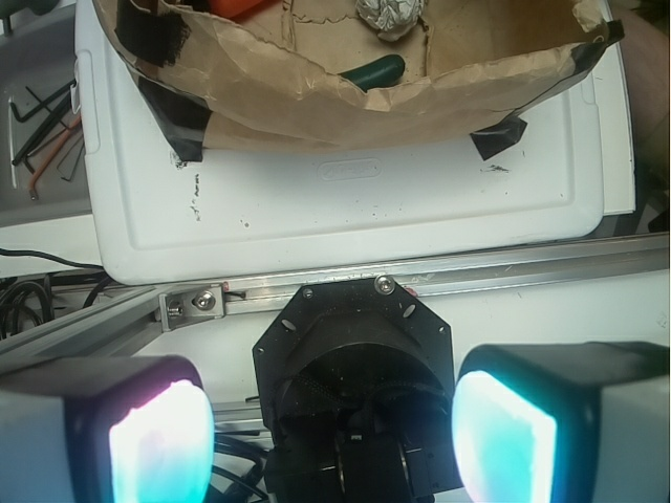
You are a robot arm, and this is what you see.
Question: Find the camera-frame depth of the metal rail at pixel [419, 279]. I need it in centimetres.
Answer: 28.6 centimetres.

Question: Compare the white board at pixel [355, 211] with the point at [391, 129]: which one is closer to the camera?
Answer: The point at [391, 129].

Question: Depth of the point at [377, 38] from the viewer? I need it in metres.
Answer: 0.261 metres.

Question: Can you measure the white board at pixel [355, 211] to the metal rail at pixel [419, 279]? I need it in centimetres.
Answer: 7.7 centimetres.

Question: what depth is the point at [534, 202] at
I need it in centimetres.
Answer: 28.0 centimetres.

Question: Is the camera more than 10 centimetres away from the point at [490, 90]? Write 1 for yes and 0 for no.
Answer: 1

